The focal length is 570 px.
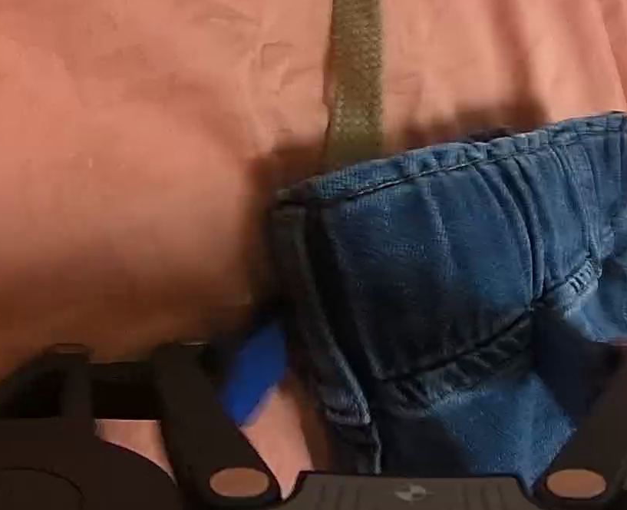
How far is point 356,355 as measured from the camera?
12.9 centimetres

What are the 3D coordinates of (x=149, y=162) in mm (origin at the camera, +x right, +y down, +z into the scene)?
(-35, -18, 116)

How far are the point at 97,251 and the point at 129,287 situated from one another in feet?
0.034

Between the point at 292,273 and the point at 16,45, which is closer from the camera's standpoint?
the point at 16,45

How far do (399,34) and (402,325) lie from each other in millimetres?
100

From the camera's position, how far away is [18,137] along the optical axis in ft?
0.315

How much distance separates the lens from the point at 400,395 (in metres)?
0.130

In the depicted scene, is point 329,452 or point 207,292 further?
point 329,452

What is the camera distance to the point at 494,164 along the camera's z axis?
140 millimetres

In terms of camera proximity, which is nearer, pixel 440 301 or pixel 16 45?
pixel 16 45

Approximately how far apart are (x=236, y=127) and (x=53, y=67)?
0.154ft

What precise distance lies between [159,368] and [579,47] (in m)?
0.267

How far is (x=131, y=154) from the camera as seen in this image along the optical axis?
0.113 metres

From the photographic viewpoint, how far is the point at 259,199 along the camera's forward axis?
5.32 inches

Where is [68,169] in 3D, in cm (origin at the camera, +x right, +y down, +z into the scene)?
(-4.8, -1.5, 10.4)

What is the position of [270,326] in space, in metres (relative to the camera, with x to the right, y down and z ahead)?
(-0.010, 0.016, 0.130)

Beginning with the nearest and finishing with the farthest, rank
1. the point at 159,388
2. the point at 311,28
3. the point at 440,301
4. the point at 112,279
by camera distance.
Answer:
the point at 159,388, the point at 112,279, the point at 440,301, the point at 311,28

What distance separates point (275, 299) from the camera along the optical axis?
134 mm

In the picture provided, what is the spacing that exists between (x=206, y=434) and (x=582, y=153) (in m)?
0.145

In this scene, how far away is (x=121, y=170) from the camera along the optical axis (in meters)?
0.111

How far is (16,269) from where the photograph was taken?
96mm

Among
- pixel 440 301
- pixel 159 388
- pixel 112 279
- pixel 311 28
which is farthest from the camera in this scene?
pixel 311 28

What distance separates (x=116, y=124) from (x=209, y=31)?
3.5cm
